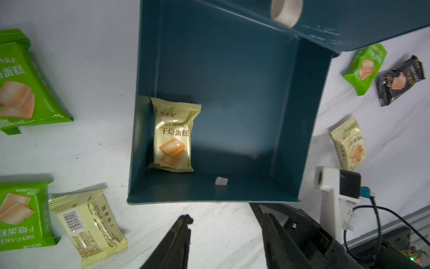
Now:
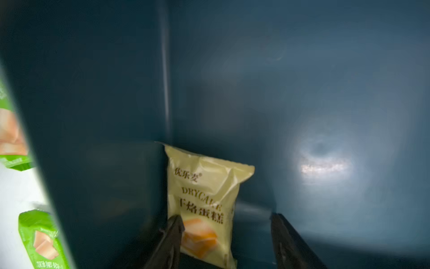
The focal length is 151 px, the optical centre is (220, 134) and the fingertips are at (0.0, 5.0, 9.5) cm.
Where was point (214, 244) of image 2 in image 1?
[183, 153]
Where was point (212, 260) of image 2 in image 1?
[181, 165]
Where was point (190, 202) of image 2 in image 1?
[170, 128]
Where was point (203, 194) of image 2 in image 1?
[177, 123]
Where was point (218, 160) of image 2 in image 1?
[184, 103]
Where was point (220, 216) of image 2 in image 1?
[187, 132]
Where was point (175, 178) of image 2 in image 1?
[161, 117]
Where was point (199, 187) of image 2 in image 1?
[175, 119]
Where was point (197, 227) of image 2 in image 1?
[173, 145]
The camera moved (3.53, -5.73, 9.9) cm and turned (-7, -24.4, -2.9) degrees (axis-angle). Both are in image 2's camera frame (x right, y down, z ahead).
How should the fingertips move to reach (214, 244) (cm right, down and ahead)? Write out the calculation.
Same point in image 1: (183, 153)
Lens distortion: small
Corrected for the turn = (183, 153) rotated by (7, 24.4, 2.9) degrees = (248, 134)
Shift in y = 134 - 244 = -110 px
Pixels from centre = 134 - 134 = 0 px
Depth = (focal length · move down - pixels from centre · move ahead) / shift = (151 · (-5.73) - 0 · 9.9) / (-110) = (-865.23 - 0) / (-110) = -865.23 / (-110) = 7.9 cm
Right of the camera ≈ -0.3 cm
Down from the camera ≈ 5.4 cm
Offset = (right, down, depth) - fingertips = (-0.3, 5.4, 7.9) - (0.0, 5.0, 9.5) = (-0.3, 0.4, -1.6) cm
If I closed now, would that point be between the fingertips? yes
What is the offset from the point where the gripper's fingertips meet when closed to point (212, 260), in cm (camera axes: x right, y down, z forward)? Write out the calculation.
Same point in image 1: (181, 165)
Lens distortion: small
Corrected for the turn = (181, 165) rotated by (7, 24.4, 2.9) degrees = (246, 145)
Shift in y = 145 - 260 = -115 px
Pixels from centre = 145 - 134 = 11 px
Depth = (focal length · move down - pixels from centre · move ahead) / shift = (151 · (-5.73) - 11 · 9.9) / (-115) = (-865.23 - 108.9) / (-115) = -974.13 / (-115) = 8.5 cm
Right of the camera ≈ -0.4 cm
Down from the camera ≈ 6.6 cm
Offset = (right, down, depth) - fingertips = (-0.4, 6.6, 8.5) - (0.0, 5.0, 9.5) = (-0.4, 1.6, -1.0) cm
If I closed now, would that point be between the fingertips? yes
